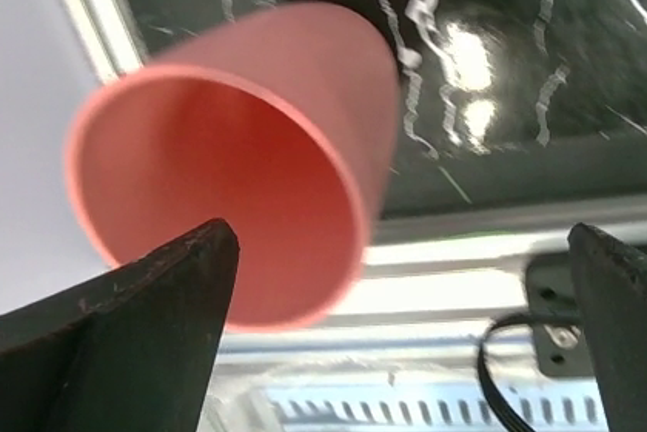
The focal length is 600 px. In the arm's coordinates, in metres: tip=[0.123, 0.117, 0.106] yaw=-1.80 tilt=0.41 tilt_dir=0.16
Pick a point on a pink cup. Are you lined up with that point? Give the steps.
Pink cup: pixel (258, 125)
Where the gripper would land: (449, 87)
Offset right in the picture ≈ -0.067 m
Offset up in the picture ≈ -0.008 m
Picture right, in the arm's axes = (cos(yaw), sin(yaw)) = (cos(-1.80), sin(-1.80)) = (-0.227, -0.974)
Picture up, in the arm's axes = (-sin(yaw), cos(yaw)) = (0.974, -0.227)
Move = offset right × picture right + offset up × picture up = -0.067 × (-0.227, -0.974) + (-0.008) × (0.974, -0.227) = (0.007, 0.067) m
Goal = tip + move = (0.123, 0.117) + (0.007, 0.067) = (0.130, 0.184) m
Length of the move = √(0.007² + 0.067²) = 0.067 m
Lined up (within 0.02 m)? 0.067 ≥ 0.02, so no
